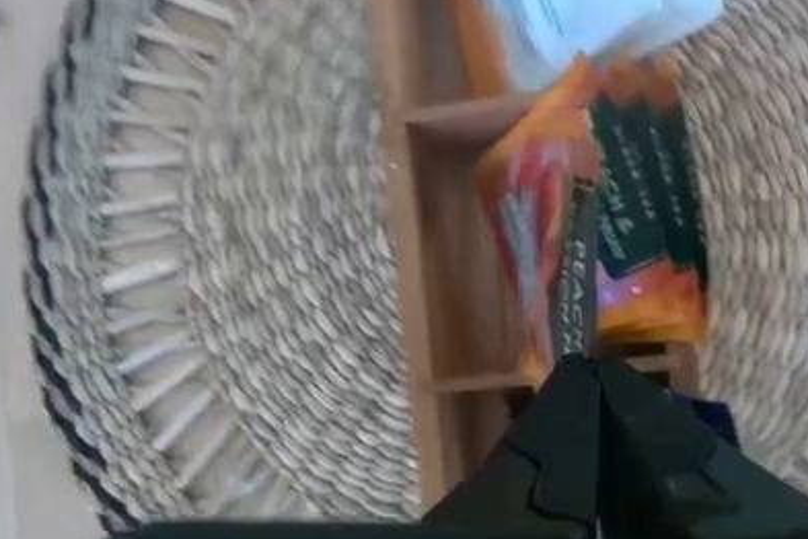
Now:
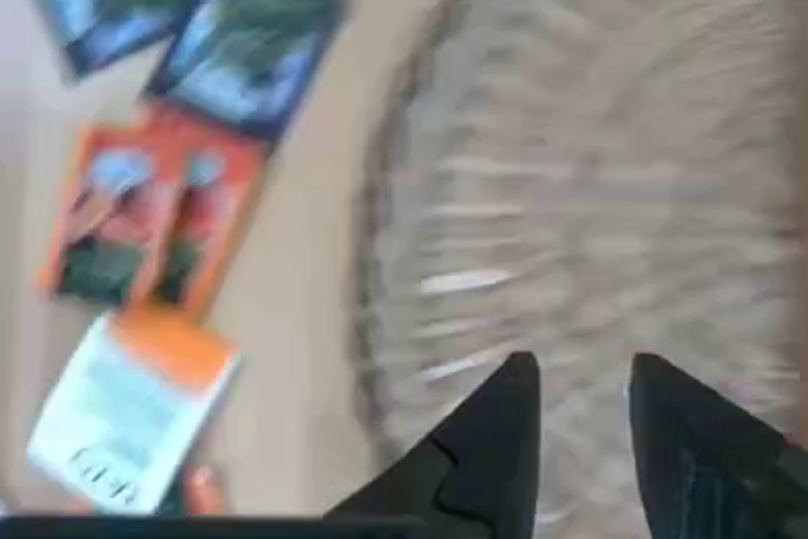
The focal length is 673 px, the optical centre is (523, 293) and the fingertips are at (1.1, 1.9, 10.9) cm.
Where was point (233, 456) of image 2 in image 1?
out of view
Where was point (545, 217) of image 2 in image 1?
[201, 201]
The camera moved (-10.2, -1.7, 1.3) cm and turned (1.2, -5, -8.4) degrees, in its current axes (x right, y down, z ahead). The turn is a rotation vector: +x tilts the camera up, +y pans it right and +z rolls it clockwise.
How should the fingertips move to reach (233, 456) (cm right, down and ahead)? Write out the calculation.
Match in image 1: out of view, so can't triangulate
Estimated depth ≈ 27.1 cm
Right of the camera = (x - centre x) · depth / focal length = (233 - 523) · 27.1 / 673 = -11.7 cm
Down from the camera = (y - centre y) · depth / focal length = (456 - 293) · 27.1 / 673 = 6.6 cm
Offset = (right, down, depth) - fingertips = (-11.7, 6.6, 27.1) - (1.1, 1.9, 10.9) = (-12.8, 4.7, 16.2) cm
Between the fingers? no
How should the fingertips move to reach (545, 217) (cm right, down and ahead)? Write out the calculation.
Match in image 1: (201, 201)
Lens distortion: small
Without the rotation = (201, 201) rotated by (-1.2, 5, 8.4) degrees = (286, 178)
Parallax in x = 286 - 545 = -259 px
Pixels from centre = 286 - 523 = -237 px
Depth = (focal length · move right - pixels from centre · move ahead) / parallax = (673 · (-10.2) - (-237) · 1.3) / (-259) = (-6864.6 - (-308.1)) / (-259) = -6556.5 / (-259) = 25.3 cm
Right of the camera = (x - centre x) · depth / focal length = (545 - 523) · 25.3 / 673 = 0.8 cm
Down from the camera = (y - centre y) · depth / focal length = (217 - 293) · 25.3 / 673 = -2.9 cm
Offset = (right, down, depth) - fingertips = (0.8, -2.9, 25.3) - (1.1, 1.9, 10.9) = (-0.3, -4.8, 14.4) cm
Between the fingers? no
